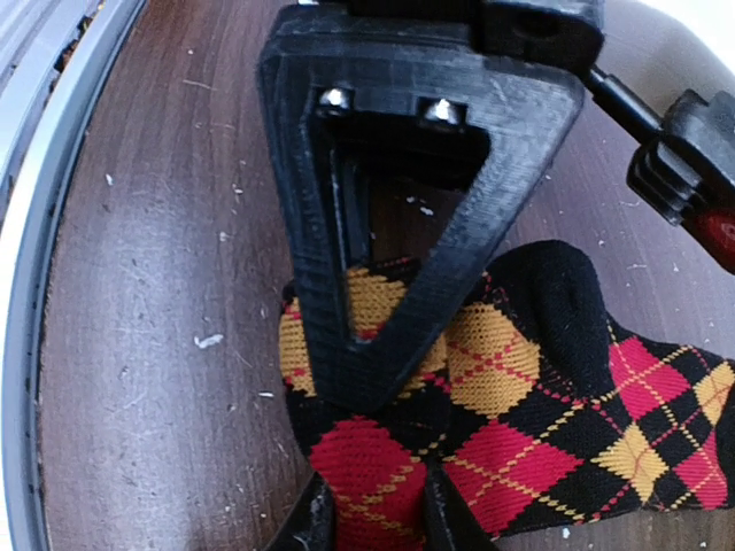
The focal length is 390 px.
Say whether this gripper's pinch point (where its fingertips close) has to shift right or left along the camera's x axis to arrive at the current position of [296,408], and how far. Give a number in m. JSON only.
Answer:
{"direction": "left", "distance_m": 0.019}

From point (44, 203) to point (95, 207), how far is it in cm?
2.2

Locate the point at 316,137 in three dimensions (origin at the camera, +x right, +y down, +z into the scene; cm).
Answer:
(-1.1, -2.7, 7.5)

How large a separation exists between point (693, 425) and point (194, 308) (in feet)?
0.66

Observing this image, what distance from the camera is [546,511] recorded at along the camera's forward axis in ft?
0.31

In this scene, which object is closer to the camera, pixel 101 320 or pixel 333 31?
pixel 333 31

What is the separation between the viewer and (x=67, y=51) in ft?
0.39

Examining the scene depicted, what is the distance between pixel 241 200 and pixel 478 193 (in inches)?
3.14

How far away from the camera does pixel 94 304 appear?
0.09 metres

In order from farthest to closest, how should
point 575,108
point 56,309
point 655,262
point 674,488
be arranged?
1. point 655,262
2. point 674,488
3. point 56,309
4. point 575,108

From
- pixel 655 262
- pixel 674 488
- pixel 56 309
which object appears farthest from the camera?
pixel 655 262

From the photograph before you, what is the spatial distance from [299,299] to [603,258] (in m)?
0.14

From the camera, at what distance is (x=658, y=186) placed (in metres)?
0.08

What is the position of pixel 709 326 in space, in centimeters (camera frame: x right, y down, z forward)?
(20.2, 3.2, 17.2)

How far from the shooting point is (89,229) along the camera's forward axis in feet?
0.33

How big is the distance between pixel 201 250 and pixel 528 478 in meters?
0.12

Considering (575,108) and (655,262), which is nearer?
(575,108)

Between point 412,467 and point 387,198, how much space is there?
0.291ft

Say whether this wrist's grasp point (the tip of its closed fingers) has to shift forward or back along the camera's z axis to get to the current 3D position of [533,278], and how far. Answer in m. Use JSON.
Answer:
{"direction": "forward", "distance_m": 0.030}

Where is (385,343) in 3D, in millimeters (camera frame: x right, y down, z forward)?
(3, 14, 78)

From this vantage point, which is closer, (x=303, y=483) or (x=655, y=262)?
(x=303, y=483)

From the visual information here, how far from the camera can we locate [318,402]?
83 mm

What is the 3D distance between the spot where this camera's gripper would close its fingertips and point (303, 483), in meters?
0.02

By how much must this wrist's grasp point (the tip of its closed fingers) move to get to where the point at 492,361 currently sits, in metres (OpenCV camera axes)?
(0.032, -0.030, 0.012)

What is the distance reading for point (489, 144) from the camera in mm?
64

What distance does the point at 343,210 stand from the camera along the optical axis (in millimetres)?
88

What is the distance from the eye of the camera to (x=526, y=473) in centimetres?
9.9
